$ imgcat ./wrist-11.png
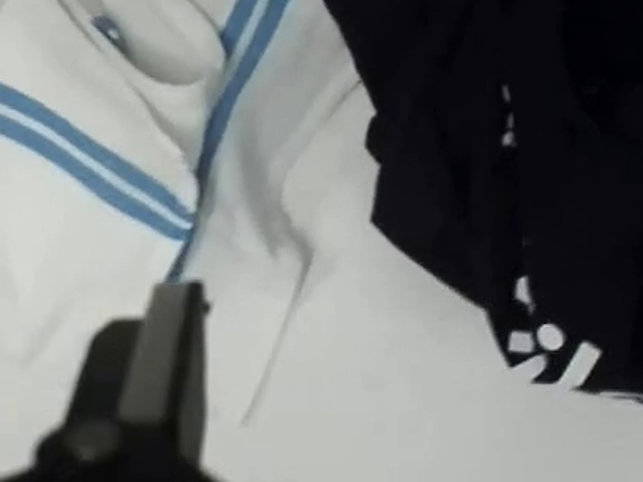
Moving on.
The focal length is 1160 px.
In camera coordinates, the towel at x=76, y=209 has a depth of 59 cm.
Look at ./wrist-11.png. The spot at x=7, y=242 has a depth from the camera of 61 cm.
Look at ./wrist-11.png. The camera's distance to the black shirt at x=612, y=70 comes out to 52 cm.
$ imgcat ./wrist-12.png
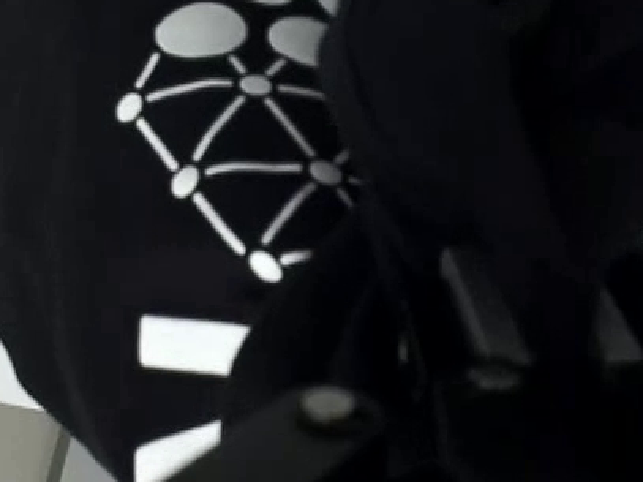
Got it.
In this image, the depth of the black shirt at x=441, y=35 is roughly 17 cm.
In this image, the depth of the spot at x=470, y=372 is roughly 13 cm.
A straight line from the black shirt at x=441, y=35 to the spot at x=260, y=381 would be 6 cm long.
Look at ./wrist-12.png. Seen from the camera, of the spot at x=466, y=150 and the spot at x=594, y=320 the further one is the spot at x=466, y=150.
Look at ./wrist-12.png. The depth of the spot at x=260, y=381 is 18 cm.
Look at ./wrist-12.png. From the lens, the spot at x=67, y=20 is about 24 cm away.
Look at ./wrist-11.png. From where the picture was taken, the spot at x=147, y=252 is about 59 cm away.
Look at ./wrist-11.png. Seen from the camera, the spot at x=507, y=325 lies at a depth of 56 cm.
